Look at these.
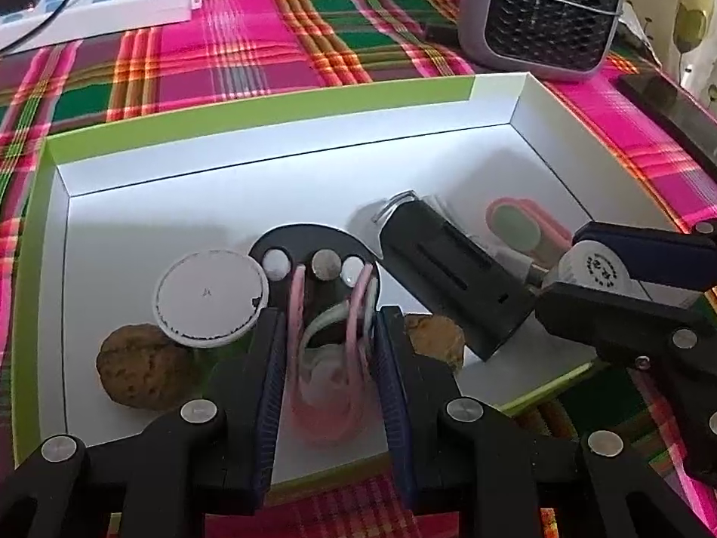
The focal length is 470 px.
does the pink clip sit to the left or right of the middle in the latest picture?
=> right
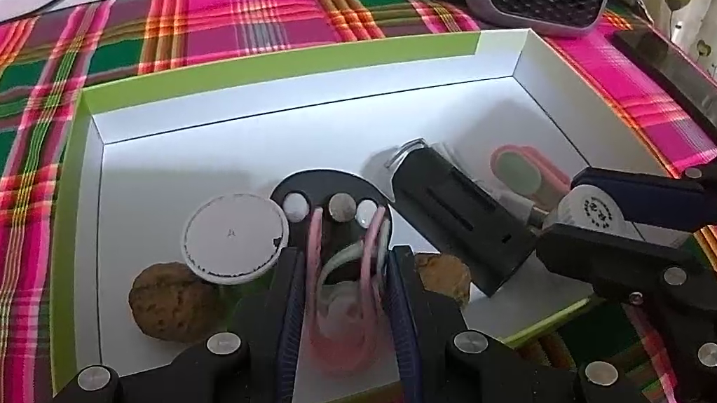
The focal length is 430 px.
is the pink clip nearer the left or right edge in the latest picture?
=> right
